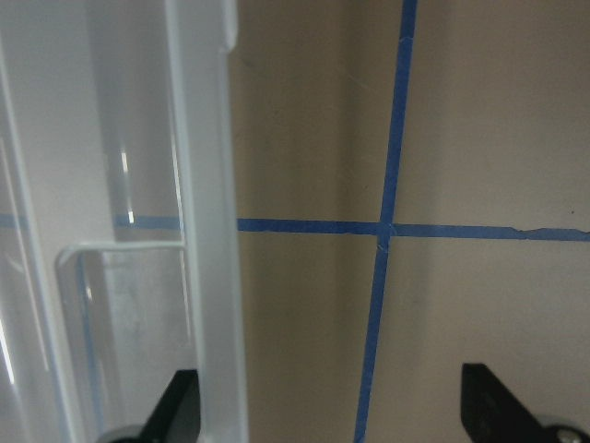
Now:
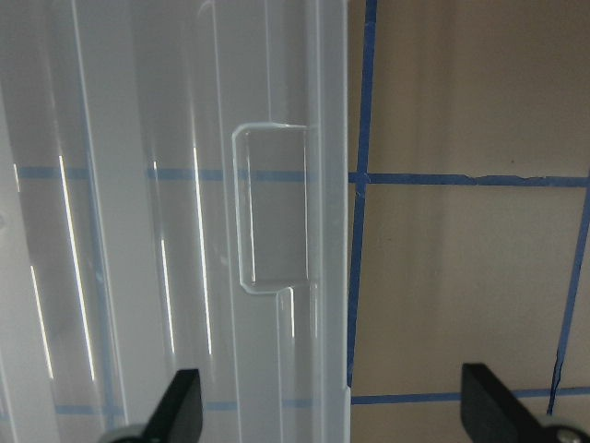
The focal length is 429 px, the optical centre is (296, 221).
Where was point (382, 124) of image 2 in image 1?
[414, 165]
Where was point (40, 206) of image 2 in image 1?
out of view
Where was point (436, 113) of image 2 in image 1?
[482, 153]
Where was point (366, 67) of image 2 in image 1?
[397, 96]
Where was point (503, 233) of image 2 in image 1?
[554, 295]
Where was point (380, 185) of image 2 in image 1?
[408, 238]
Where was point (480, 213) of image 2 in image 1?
[528, 273]
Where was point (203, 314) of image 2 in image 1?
hidden
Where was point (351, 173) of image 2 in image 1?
[373, 224]
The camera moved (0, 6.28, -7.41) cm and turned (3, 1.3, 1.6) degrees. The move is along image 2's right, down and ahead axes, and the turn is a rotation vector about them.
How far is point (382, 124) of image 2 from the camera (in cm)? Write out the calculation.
In image 1: (414, 165)
Lens distortion: small
Corrected for the turn = (414, 165) rotated by (-3, -1.3, -1.6) degrees = (402, 185)
Shift in y = 185 - 124 = 61 px
Pixels from centre = 185 - 221 = -36 px
Depth = (focal length * move down - pixels from centre * move ahead) / shift = (429 * 6.28 - (-36) * (-7.41)) / 61 = (2694.12 - 266.76) / 61 = 2427.36 / 61 = 39.8 cm
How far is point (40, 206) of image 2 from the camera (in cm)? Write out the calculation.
In image 1: out of view, so can't triangulate
Depth ~ 38.2 cm
